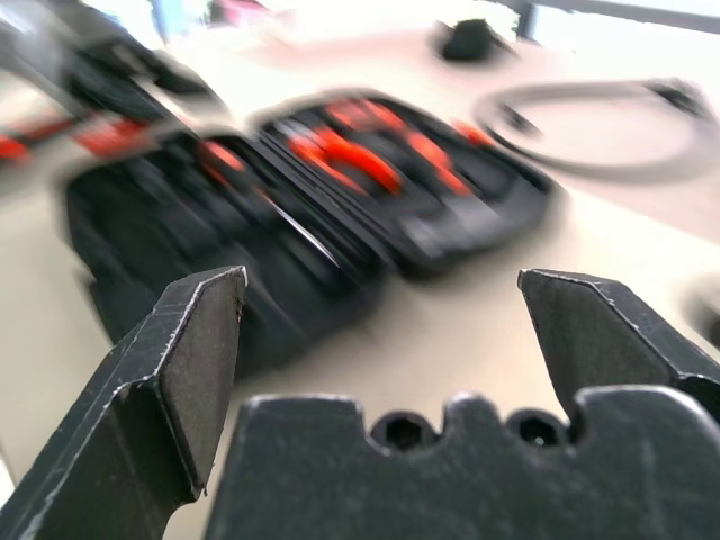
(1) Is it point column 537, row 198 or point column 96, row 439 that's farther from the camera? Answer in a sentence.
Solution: For point column 537, row 198 versus point column 96, row 439, the deeper object is point column 537, row 198.
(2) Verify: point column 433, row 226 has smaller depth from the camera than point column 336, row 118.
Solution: yes
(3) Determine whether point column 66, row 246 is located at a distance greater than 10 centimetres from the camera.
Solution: yes
